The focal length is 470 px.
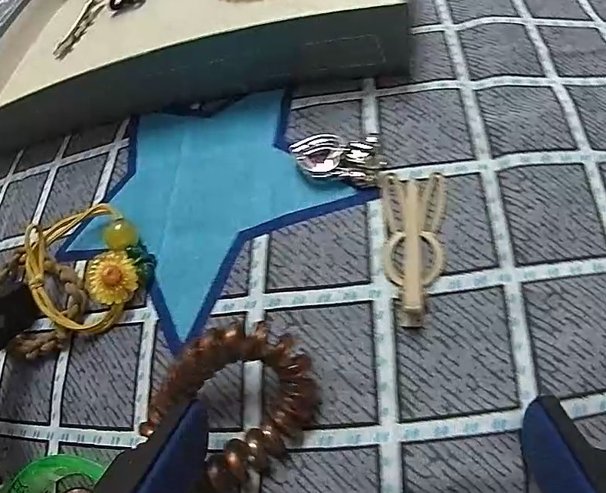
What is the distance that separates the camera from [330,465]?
0.12 meters

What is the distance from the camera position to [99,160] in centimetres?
20.6

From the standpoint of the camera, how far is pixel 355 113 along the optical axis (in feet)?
0.59

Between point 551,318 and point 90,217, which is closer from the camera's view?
point 551,318

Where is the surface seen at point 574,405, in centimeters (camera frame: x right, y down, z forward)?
(7.3, 4.3, 10.7)

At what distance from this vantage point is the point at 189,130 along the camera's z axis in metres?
0.20

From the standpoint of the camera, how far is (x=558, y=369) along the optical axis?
0.11m

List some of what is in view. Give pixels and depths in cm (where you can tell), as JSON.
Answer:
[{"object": "cream hair clip", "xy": [413, 240], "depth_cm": 14.1}, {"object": "copper spiral hair tie", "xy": [254, 393]}, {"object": "sunflower charm", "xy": [113, 278], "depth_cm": 15.5}, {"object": "silver brooch", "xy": [335, 157], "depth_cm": 16.6}, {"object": "shallow teal tray", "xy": [193, 60], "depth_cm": 18.2}]

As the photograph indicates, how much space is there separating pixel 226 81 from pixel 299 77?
0.103 feet

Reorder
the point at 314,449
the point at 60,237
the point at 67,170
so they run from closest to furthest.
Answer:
the point at 314,449 → the point at 60,237 → the point at 67,170

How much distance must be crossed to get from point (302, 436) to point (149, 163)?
131 mm

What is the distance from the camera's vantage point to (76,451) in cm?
13.8

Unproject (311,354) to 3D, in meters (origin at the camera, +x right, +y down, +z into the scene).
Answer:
(0.002, 0.031, 0.135)

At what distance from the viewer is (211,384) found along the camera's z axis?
138 mm

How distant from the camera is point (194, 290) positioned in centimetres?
15.7

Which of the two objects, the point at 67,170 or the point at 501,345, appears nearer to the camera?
the point at 501,345

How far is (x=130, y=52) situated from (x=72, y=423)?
201 mm

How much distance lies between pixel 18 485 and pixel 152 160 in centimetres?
13.9
